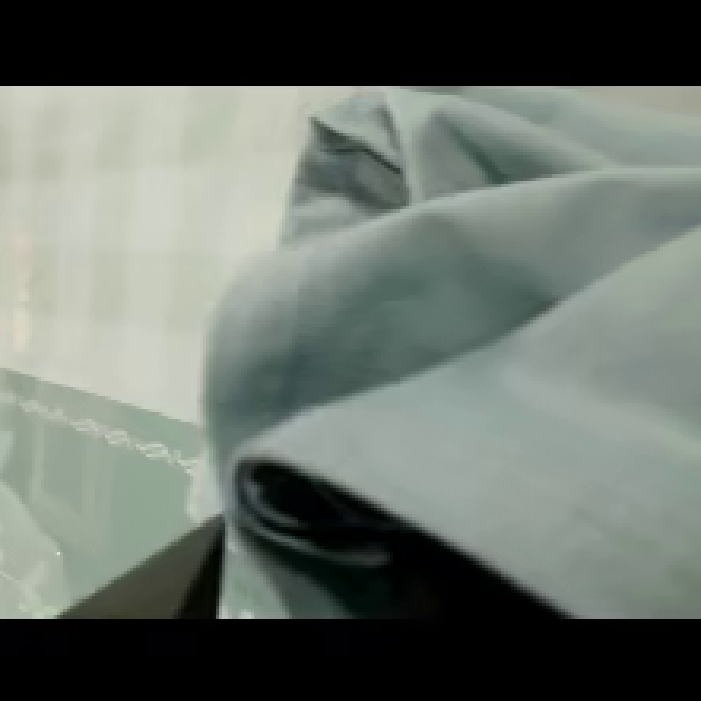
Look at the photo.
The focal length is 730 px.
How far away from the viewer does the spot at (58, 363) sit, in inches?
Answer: 17.1 inches or so.
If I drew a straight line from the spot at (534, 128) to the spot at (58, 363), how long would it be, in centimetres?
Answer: Looks like 32.2 centimetres.
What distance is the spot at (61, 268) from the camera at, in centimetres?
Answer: Estimated at 43.3 centimetres.
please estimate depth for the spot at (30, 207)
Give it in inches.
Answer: Roughly 18.3 inches.
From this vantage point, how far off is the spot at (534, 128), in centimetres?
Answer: That's 22.2 centimetres.
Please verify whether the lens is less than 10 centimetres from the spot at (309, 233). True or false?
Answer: false
